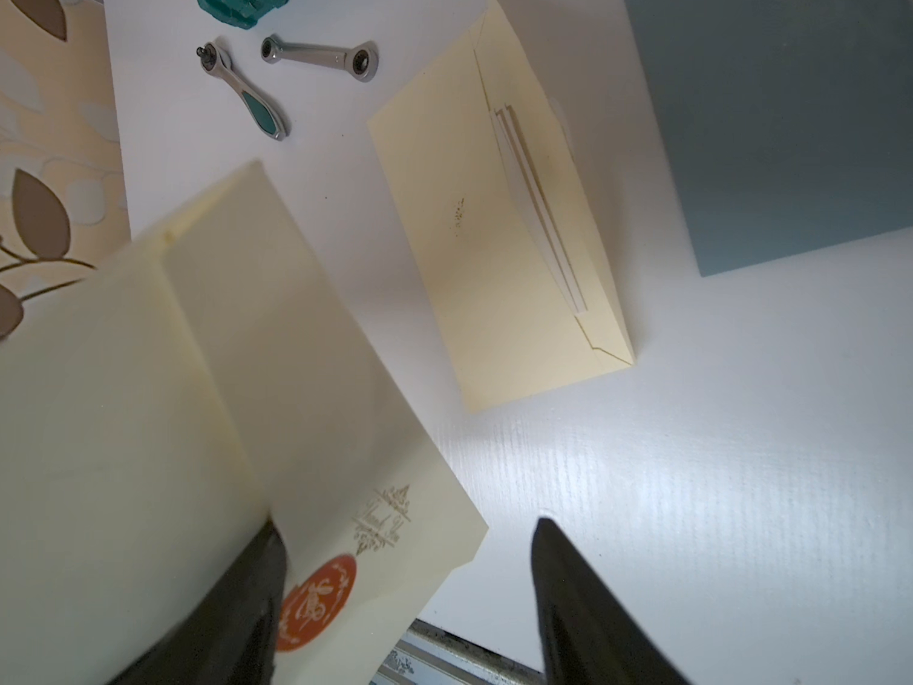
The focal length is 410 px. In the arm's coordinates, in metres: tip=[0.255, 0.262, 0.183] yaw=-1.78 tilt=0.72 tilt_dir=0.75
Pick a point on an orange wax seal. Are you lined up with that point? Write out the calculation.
Orange wax seal: pixel (317, 599)
Going straight down, the gripper lands at: (582, 388)
Error right in the image ≈ -0.021 m
Error up in the image ≈ -0.017 m
Image right, in the arm's axes = (cos(yaw), sin(yaw)) = (cos(-1.78), sin(-1.78)) = (-0.208, -0.978)
Image up, in the arm's axes = (-sin(yaw), cos(yaw)) = (0.978, -0.208)
Move = error right × image right + error up × image up = -0.021 × (-0.208, -0.978) + (-0.017) × (0.978, -0.208) = (-0.012, 0.024) m
Goal = tip + move = (0.255, 0.262) + (-0.012, 0.024) = (0.243, 0.286) m
Length of the move = √((-0.012)² + 0.024²) = 0.027 m
Lined up (within 0.02 m)? 0.027 ≥ 0.02, so no
